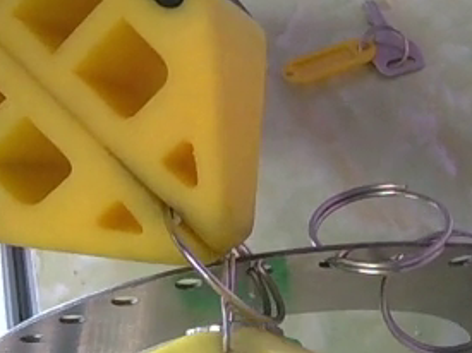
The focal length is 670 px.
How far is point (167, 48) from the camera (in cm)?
8.8
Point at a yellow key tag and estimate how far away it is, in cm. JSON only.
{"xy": [316, 67], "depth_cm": 33.7}
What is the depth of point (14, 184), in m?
0.10
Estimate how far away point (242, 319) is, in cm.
9.4
